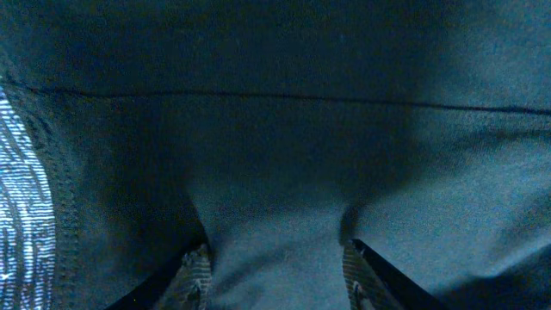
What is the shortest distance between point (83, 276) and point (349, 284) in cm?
8.7

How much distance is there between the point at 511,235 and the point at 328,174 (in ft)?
0.29

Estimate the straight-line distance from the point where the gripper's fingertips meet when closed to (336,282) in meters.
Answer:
0.03

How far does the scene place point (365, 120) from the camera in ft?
0.27

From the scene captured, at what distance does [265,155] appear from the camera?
0.08m

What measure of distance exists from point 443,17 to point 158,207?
3.77 inches

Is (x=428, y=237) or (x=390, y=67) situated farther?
(x=428, y=237)

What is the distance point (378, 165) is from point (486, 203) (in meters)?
0.05

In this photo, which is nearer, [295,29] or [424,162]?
[295,29]

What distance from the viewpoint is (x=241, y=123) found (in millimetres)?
77

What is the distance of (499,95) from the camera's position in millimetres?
85

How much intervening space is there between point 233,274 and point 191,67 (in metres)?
0.07

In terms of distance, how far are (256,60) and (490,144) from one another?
0.266 feet

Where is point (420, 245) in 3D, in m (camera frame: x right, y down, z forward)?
(0.056, 0.035, 0.108)

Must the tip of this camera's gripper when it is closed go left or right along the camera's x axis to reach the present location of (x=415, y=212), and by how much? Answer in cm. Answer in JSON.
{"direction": "right", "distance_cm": 5.0}

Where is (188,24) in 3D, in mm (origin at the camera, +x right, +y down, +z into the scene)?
(-21, -31, 65)

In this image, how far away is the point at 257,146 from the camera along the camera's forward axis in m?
0.08

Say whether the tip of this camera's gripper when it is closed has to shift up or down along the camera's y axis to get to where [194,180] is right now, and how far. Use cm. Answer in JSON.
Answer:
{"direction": "up", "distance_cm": 2.6}

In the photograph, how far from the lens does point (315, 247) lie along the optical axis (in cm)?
10.1

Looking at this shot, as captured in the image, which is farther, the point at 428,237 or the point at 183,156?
the point at 428,237

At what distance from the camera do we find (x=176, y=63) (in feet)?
0.22

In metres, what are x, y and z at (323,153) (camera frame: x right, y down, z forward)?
(0.014, -0.001, 0.085)

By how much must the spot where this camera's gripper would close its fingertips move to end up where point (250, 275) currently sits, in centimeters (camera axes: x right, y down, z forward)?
(-0.9, 1.1, 0.7)

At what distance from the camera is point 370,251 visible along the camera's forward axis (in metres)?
0.08

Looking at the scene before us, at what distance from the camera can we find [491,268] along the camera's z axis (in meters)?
0.12
